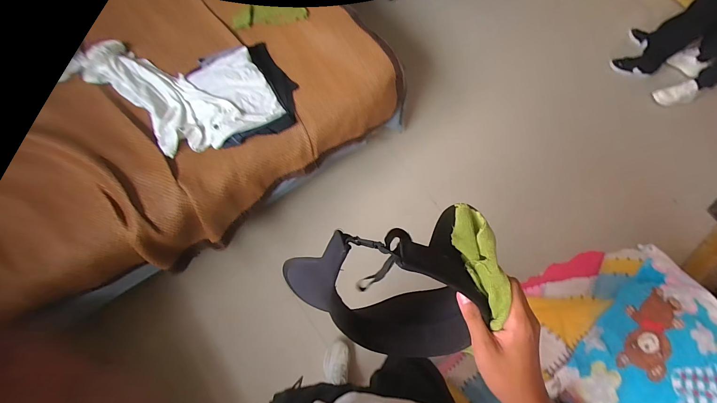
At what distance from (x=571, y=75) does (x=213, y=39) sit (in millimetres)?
2083

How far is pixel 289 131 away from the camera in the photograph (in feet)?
3.560

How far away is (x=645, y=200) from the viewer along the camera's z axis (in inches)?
78.01

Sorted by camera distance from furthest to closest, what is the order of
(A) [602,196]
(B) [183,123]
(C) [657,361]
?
(A) [602,196] > (B) [183,123] > (C) [657,361]

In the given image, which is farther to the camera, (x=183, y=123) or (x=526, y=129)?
(x=526, y=129)

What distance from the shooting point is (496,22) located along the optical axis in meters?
1.898

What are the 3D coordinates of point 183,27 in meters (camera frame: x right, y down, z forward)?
(-0.640, -0.637, 1.150)

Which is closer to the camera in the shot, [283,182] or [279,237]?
[283,182]

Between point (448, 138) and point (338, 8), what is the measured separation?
100.1cm

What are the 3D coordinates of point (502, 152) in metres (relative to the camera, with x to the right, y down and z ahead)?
(0.953, -0.321, 2.073)

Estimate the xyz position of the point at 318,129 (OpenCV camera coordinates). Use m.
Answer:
(-0.143, -0.259, 1.129)

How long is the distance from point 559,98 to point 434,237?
7.247 ft

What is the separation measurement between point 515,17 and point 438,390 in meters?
2.099

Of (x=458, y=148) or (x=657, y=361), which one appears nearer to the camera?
(x=657, y=361)

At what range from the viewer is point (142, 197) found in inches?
36.85

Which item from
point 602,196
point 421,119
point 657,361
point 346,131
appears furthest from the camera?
point 602,196

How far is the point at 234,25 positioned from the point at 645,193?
249.7 centimetres

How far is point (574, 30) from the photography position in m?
1.923

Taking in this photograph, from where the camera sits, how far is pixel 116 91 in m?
1.046

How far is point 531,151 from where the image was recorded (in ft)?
6.857

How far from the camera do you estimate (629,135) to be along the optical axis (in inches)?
79.81

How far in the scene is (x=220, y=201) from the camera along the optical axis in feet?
3.334

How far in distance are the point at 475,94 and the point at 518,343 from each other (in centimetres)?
201.2
